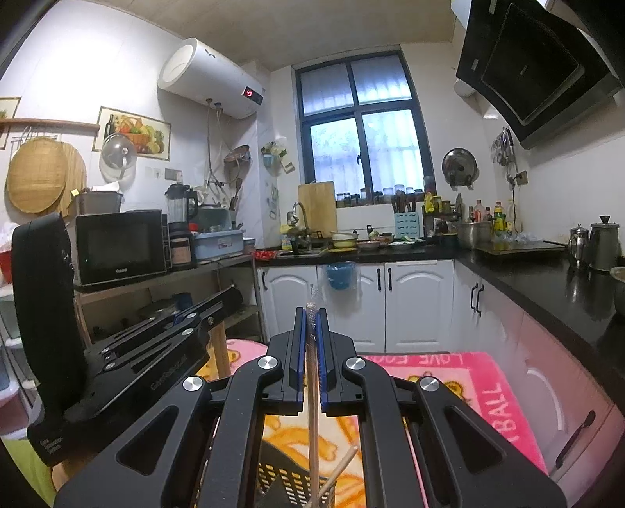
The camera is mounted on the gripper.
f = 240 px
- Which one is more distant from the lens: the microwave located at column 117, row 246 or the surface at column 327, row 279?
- The surface at column 327, row 279
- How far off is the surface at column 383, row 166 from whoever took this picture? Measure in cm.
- 188 centimetres
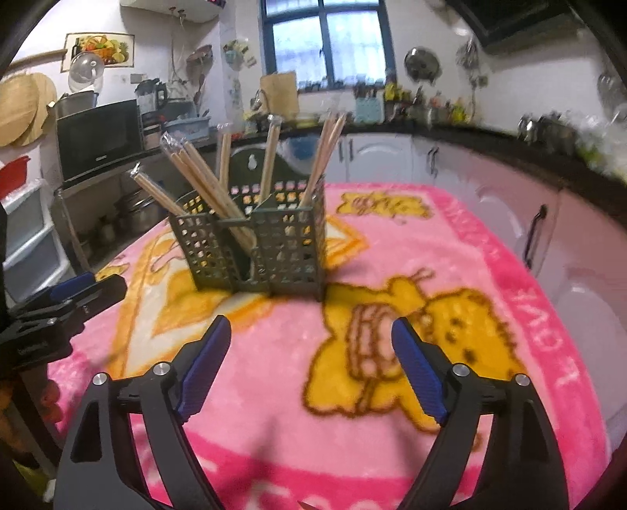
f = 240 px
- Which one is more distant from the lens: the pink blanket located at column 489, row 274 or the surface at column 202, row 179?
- The pink blanket located at column 489, row 274
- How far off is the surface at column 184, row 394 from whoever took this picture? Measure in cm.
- 6 centimetres
